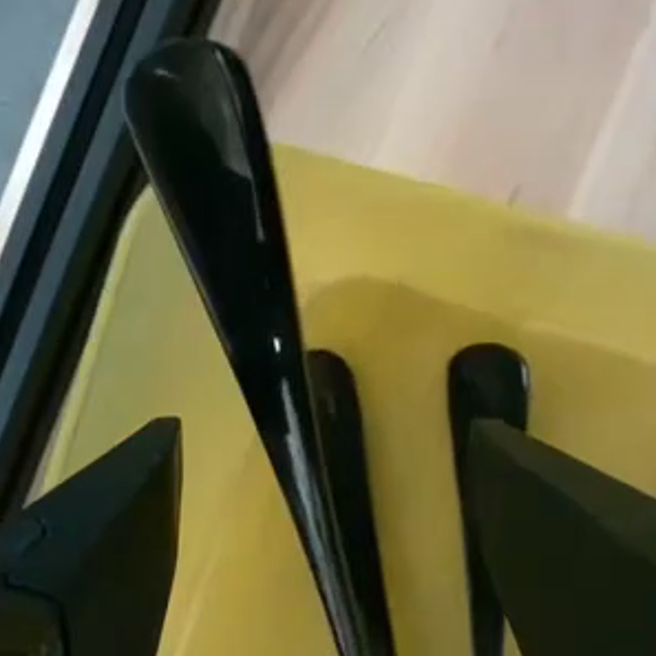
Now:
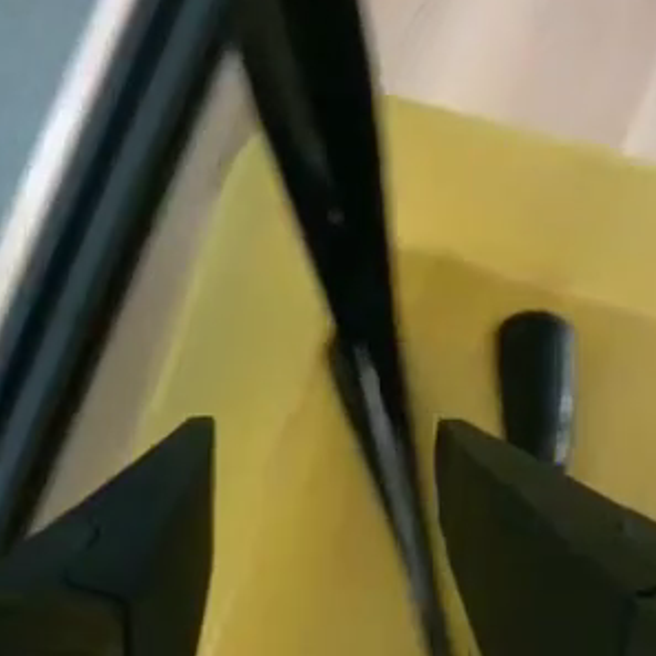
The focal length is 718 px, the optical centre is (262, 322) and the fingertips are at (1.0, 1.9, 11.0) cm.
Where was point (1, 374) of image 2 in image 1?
out of view
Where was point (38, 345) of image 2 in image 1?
[9, 350]
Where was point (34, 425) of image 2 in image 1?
[10, 421]
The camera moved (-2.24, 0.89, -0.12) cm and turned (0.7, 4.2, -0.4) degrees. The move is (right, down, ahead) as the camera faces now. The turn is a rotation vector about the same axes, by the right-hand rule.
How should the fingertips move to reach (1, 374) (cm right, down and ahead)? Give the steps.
In image 1: out of view, so can't triangulate
Depth ~ 17.0 cm
Right of the camera = (x - centre x) * depth / focal length = (1 - 262) * 17.0 / 718 = -6.2 cm
Down from the camera = (y - centre y) * depth / focal length = (374 - 322) * 17.0 / 718 = 1.2 cm
Offset = (right, down, depth) - fingertips = (-6.2, 1.2, 17.0) - (1.0, 1.9, 11.0) = (-7.2, -0.7, 6.0) cm
Between the fingers? no
